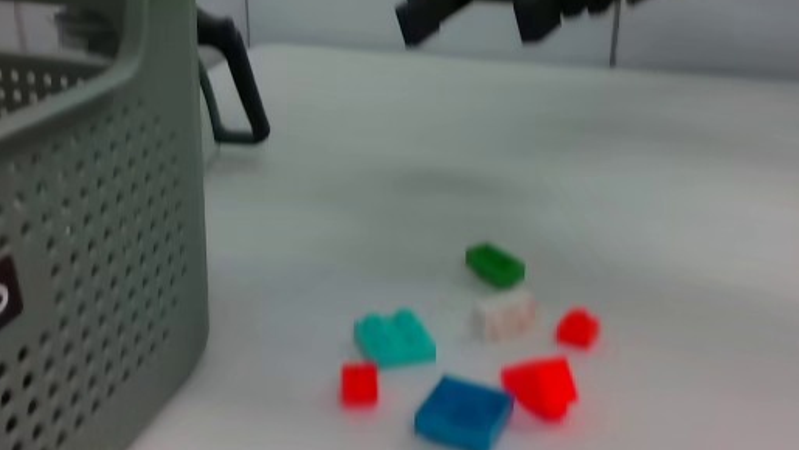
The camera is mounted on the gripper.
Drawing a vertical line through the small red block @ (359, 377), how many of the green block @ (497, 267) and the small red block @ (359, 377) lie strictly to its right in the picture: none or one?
one
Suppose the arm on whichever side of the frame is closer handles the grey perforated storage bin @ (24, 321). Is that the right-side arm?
no
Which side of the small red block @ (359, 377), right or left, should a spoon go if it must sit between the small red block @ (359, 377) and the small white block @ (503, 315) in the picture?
right
